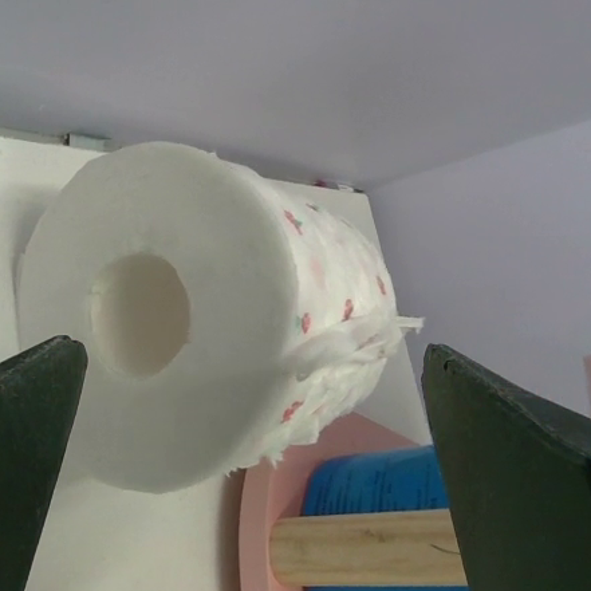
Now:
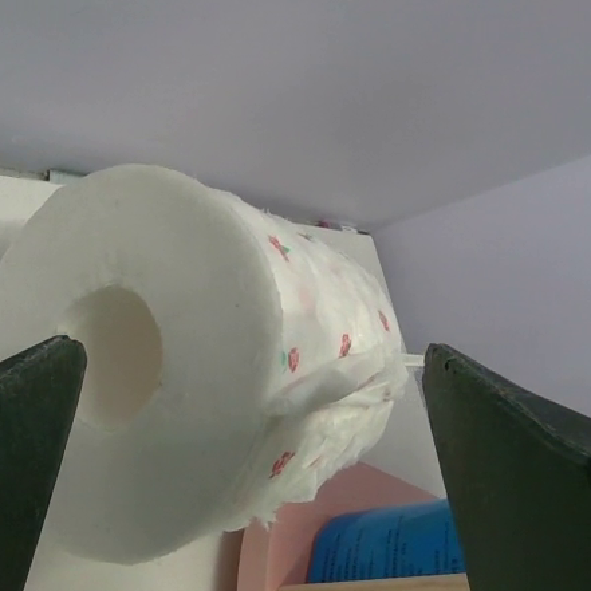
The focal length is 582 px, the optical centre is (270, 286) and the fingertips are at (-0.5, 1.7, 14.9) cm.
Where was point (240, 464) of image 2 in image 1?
[256, 412]
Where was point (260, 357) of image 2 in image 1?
[277, 320]
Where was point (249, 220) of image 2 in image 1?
[268, 197]
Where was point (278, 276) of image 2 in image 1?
[294, 250]
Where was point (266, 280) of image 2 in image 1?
[284, 254]
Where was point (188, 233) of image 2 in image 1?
[213, 209]
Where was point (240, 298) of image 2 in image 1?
[260, 268]
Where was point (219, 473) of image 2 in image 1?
[239, 418]
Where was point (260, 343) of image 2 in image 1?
[278, 309]
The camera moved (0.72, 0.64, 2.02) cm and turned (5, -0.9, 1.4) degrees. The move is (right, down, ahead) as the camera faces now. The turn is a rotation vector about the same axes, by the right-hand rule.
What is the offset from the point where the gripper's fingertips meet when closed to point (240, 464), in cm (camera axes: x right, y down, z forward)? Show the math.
Same point in image 1: (256, 412)
Lens distortion: small
Without the rotation = (256, 412) rotated by (-5, 0.9, -1.4) degrees = (269, 466)
Parallax in x = 269 - 240 = 29 px
Pixels from centre = 269 - 270 = -1 px
Depth = (focal length * move right - pixels from centre * move ahead) / parallax = (582 * 0.72 - (-1) * 2.02) / 29 = (419.04 - (-2.02)) / 29 = 421.06 / 29 = 14.5 cm
Right of the camera = (x - centre x) * depth / focal length = (240 - 270) * 14.5 / 582 = -0.7 cm
Down from the camera = (y - centre y) * depth / focal length = (464 - 286) * 14.5 / 582 = 4.4 cm
Offset = (right, down, depth) - fingertips = (-0.7, 4.4, 14.5) - (-0.5, 1.7, 14.9) = (-0.2, 2.7, -0.4) cm
Between the fingers? maybe
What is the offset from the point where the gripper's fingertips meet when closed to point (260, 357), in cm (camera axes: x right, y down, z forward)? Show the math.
Same point in image 1: (277, 320)
Lens distortion: small
Without the rotation = (277, 320) rotated by (-5, 0.9, -1.4) degrees = (288, 371)
Parallax in x = 288 - 260 = 28 px
Pixels from centre = 288 - 270 = 18 px
Depth = (focal length * move right - pixels from centre * move ahead) / parallax = (582 * 0.72 - 18 * 2.02) / 28 = (419.04 - 36.36) / 28 = 382.68 / 28 = 13.7 cm
Right of the camera = (x - centre x) * depth / focal length = (260 - 270) * 13.7 / 582 = -0.2 cm
Down from the camera = (y - centre y) * depth / focal length = (357 - 286) * 13.7 / 582 = 1.7 cm
Offset = (right, down, depth) - fingertips = (-0.2, 1.7, 13.7) - (-0.5, 1.7, 14.9) = (0.3, 0.0, -1.2) cm
Between the fingers? yes
